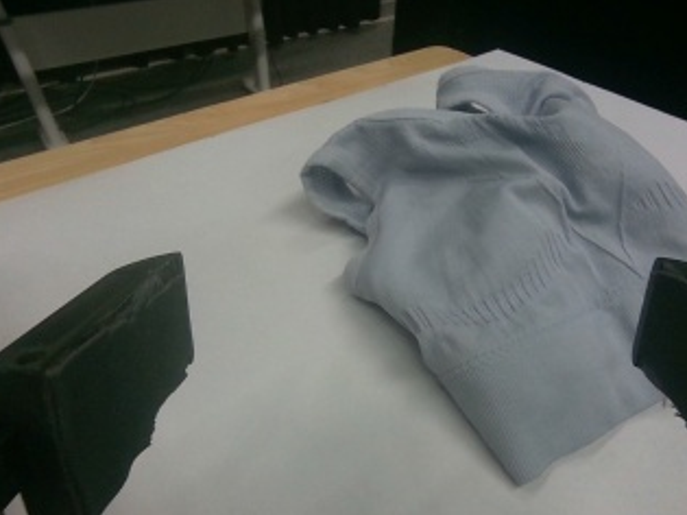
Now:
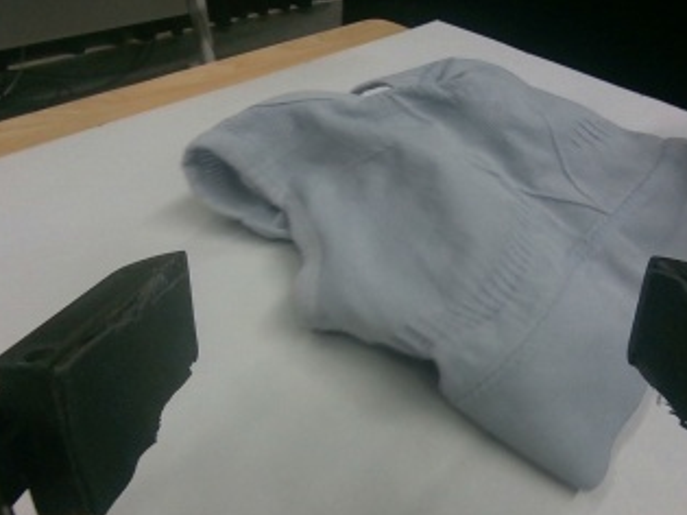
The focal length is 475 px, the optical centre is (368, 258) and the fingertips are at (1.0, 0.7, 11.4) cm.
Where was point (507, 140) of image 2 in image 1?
[575, 183]
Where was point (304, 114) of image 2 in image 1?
[398, 132]
